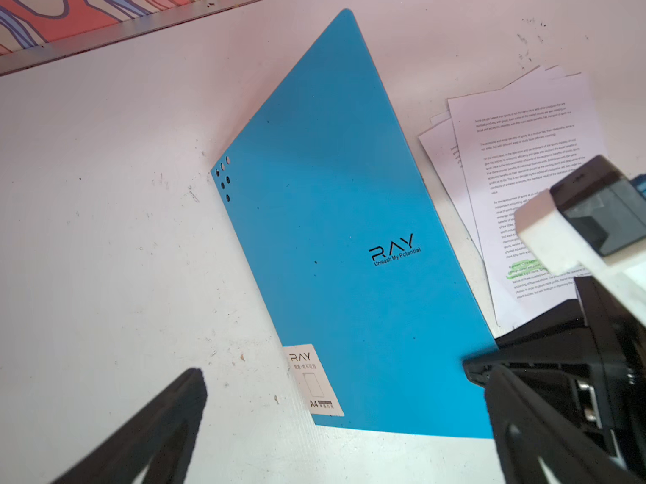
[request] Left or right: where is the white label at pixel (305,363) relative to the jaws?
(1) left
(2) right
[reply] 1
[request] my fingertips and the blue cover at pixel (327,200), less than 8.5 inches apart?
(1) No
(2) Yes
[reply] 2
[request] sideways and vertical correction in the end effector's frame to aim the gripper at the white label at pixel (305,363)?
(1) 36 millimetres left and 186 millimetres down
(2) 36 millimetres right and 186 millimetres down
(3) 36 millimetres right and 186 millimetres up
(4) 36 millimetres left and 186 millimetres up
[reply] 1
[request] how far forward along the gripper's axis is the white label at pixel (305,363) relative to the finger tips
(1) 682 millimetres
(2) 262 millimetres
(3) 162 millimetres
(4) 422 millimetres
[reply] 3
